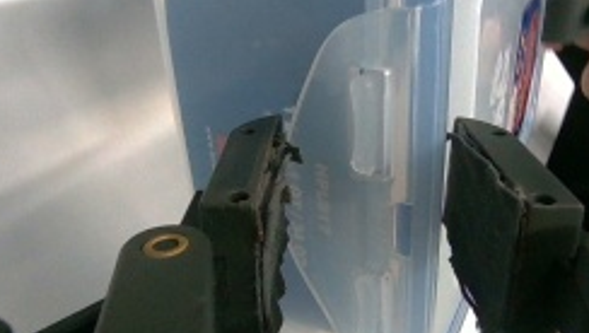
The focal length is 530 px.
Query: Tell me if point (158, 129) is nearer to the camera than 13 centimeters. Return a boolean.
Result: False
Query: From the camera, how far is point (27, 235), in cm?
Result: Roughly 13.8 centimeters from the viewpoint.
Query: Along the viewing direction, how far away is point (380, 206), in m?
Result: 0.109 meters.
